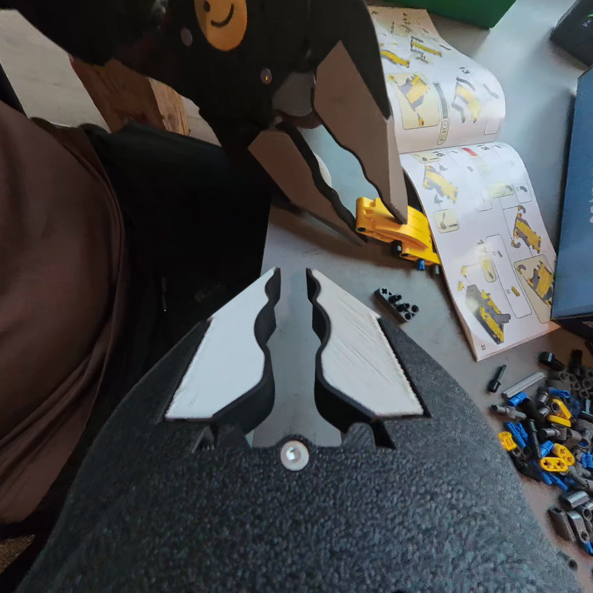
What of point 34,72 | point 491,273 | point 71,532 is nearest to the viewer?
point 71,532

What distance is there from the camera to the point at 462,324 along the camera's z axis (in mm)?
186

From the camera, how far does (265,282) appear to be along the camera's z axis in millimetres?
119

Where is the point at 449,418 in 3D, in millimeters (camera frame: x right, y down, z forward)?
(39, 31, 63)

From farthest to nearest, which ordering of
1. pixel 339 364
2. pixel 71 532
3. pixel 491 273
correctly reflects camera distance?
pixel 491 273
pixel 339 364
pixel 71 532

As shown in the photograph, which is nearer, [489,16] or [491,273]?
[491,273]

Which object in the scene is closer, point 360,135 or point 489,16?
point 360,135

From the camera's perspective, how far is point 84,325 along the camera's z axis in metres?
0.185

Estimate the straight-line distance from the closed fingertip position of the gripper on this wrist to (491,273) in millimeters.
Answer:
167

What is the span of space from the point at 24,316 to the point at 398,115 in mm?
297

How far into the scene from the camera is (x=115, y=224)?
0.732ft

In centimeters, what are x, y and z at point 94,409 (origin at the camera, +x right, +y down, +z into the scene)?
(-15.3, 8.6, 18.9)

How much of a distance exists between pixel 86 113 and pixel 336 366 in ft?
4.407

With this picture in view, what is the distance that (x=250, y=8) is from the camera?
11.0 centimetres

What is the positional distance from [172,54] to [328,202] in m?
0.110

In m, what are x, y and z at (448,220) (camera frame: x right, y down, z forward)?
(0.124, -0.062, 0.202)

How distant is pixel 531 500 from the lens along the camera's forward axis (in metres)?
0.166

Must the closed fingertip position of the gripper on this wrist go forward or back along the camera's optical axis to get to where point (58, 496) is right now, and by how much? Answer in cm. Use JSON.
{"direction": "forward", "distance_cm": 3.1}

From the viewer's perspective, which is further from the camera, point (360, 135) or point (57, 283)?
point (57, 283)

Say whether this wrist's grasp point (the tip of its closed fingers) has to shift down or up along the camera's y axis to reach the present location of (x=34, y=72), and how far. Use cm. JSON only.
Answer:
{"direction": "up", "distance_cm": 81.2}

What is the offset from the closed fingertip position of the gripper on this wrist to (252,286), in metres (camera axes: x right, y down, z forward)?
(-0.020, 0.009, -0.037)

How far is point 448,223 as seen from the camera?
202 millimetres

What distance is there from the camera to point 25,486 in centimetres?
17.0

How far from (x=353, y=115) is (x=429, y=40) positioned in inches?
9.48

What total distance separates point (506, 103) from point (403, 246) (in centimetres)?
24.3

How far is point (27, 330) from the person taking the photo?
0.152 metres

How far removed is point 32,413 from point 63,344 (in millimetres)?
51
